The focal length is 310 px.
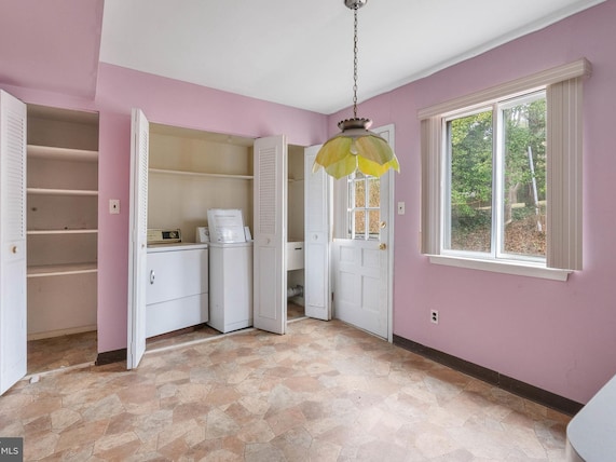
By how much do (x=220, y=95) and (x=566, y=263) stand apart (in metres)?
3.21

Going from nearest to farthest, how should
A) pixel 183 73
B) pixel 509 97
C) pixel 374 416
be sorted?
pixel 374 416, pixel 509 97, pixel 183 73

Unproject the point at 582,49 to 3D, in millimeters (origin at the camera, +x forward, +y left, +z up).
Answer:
(2021, -1679, 1118)

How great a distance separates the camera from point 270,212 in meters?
3.42

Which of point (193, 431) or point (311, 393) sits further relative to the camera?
point (311, 393)

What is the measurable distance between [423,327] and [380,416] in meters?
1.17

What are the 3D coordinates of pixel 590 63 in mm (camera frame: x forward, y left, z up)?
(1988, -1701, 1014)

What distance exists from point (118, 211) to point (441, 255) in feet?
9.39

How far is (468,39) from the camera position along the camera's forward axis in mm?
2365

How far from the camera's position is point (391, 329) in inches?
128

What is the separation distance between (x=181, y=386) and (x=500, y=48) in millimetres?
3441

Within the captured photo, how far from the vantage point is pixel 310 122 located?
12.9ft

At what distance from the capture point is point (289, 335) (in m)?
3.39

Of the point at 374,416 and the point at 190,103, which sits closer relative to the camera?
the point at 374,416

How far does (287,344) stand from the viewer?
3.12 metres

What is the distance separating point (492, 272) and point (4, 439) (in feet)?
10.8

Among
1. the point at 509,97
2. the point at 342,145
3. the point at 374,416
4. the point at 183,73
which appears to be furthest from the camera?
the point at 183,73

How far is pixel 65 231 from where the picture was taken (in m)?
2.55

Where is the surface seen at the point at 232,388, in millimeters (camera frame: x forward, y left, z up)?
(2295, 563, -1158)

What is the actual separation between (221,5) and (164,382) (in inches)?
104

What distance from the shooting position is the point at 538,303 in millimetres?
2224

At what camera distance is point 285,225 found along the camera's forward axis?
3.38m

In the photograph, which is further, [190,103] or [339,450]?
[190,103]
